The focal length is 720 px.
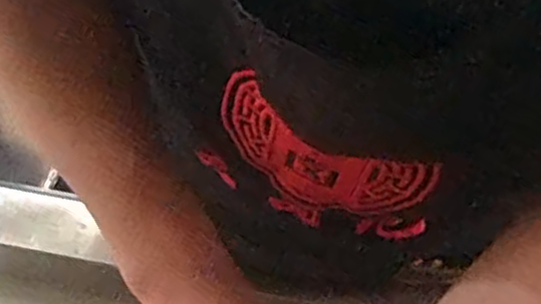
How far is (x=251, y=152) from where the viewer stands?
395 millimetres

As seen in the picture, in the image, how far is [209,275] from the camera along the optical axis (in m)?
0.40

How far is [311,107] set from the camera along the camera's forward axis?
0.29 m

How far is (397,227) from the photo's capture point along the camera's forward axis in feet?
1.50

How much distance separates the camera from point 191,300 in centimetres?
39.2

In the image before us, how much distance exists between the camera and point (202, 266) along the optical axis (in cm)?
39.8

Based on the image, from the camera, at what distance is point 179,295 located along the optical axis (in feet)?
1.29

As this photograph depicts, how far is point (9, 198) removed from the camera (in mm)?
660
